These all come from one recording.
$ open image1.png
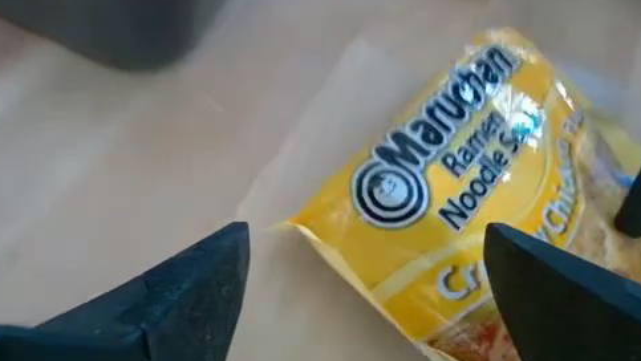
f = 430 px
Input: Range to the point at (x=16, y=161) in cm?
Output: 13.8
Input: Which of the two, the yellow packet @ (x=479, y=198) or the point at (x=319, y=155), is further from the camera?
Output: point at (x=319, y=155)
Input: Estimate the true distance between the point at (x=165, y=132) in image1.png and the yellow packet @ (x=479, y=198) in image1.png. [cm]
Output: 11.2
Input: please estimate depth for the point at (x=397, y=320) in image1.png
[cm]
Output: 12.6
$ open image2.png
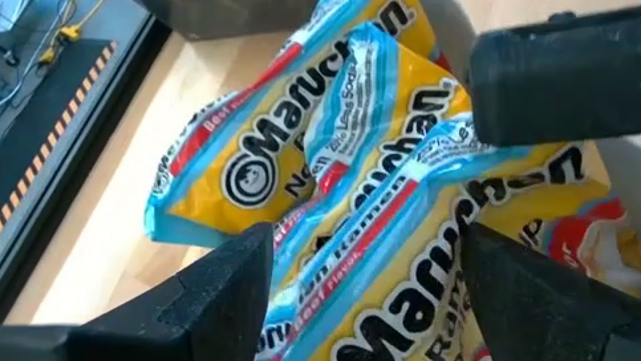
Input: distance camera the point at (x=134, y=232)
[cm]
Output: 31.5
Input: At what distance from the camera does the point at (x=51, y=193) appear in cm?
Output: 35.1
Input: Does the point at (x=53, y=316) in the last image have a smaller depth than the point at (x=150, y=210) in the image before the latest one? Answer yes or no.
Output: no
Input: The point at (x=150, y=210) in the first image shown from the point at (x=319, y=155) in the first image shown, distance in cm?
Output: 6.4
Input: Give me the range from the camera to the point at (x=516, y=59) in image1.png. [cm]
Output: 16.6
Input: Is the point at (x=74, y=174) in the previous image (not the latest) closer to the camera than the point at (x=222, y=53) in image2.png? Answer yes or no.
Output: yes
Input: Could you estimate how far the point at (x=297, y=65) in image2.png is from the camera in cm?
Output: 14.6
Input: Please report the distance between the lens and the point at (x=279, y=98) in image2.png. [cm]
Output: 14.8
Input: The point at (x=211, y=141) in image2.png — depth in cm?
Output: 15.0
